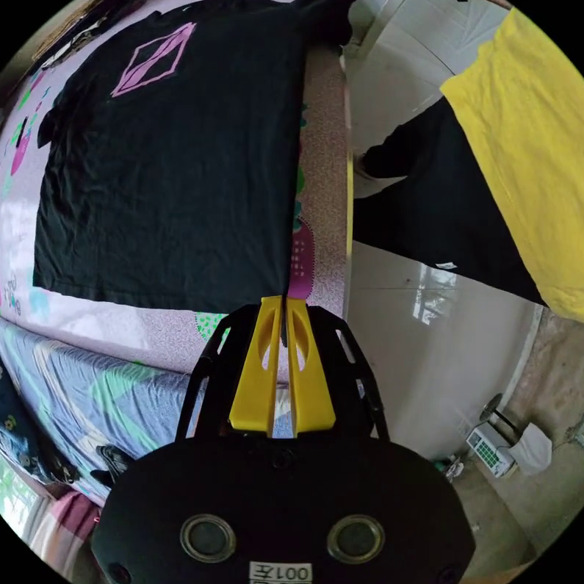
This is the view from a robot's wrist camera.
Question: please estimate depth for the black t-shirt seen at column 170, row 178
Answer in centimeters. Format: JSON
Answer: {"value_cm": 24.3}

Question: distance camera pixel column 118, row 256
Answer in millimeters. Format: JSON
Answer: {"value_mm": 266}

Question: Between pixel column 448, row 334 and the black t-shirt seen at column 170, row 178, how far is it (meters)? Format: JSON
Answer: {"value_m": 1.675}

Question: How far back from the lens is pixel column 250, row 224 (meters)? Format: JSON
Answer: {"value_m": 0.259}

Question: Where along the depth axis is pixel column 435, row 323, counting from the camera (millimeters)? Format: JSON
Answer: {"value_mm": 1182}

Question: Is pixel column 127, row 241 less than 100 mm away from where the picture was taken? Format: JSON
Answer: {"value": false}

